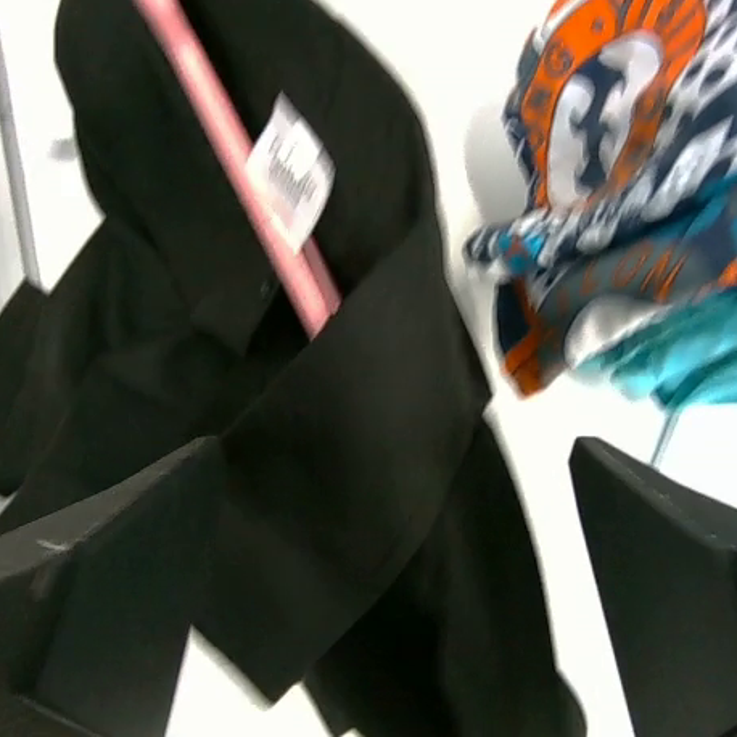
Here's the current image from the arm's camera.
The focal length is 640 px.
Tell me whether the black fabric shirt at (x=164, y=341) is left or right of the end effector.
left
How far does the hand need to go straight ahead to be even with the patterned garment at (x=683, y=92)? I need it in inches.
7.2
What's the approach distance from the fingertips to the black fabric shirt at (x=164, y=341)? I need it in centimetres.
18.2
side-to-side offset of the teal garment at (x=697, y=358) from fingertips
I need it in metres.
right 0.168
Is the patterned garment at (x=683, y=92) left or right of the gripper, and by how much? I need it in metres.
right 0.124
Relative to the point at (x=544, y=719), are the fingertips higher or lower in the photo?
higher
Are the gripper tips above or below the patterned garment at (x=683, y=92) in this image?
below
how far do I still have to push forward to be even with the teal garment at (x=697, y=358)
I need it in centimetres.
15.2
